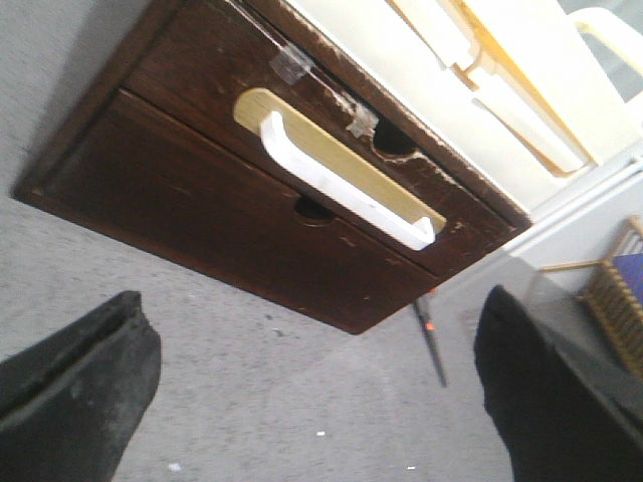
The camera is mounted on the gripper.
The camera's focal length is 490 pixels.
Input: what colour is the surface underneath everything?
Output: it's grey.
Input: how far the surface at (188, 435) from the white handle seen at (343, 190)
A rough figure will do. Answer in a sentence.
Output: I get 18 cm.
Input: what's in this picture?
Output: a dark brown wooden piece with a pale handle on its front sits on a grey surface, with two dark gripper fingers at the bottom of the view.
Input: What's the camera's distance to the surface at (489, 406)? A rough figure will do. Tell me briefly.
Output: Somewhere near 9 cm.
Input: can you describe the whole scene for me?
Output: a dark wooden box-like piece with a handle on its front lies across a grey surface, and there's a big white object behind it at the top right. off to the right there's a thin tool with some red and black on it, plus part of something woven-looking at the edge. the dark fingers of a gripper poke in from the bottom corners.
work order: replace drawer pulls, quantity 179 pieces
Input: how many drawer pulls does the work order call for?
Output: 179 pieces
